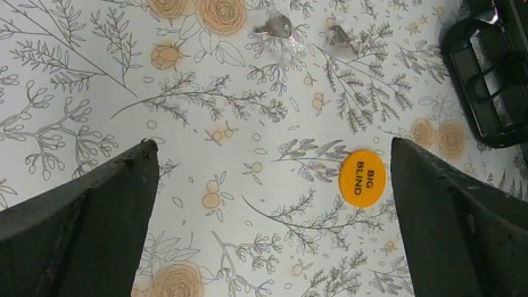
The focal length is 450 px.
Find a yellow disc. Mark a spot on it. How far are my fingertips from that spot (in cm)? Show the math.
Where the fingertips would meet: at (272, 153), depth ≈ 14.9 cm
Yellow disc: at (361, 179), depth ≈ 38.2 cm
Forward = object depth - fingertip depth = 38.2 - 14.9 = 23.3 cm
Right of the fingertips ≈ 7.3 cm
Down from the fingertips ≈ 5.3 cm
Distance = sqrt(forward^2 + right^2 + down^2) = sqrt(23.3^2 + 7.3^2 + 5.3^2) = 25.0 cm
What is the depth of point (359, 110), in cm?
38.6
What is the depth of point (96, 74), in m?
0.286
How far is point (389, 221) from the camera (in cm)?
39.8
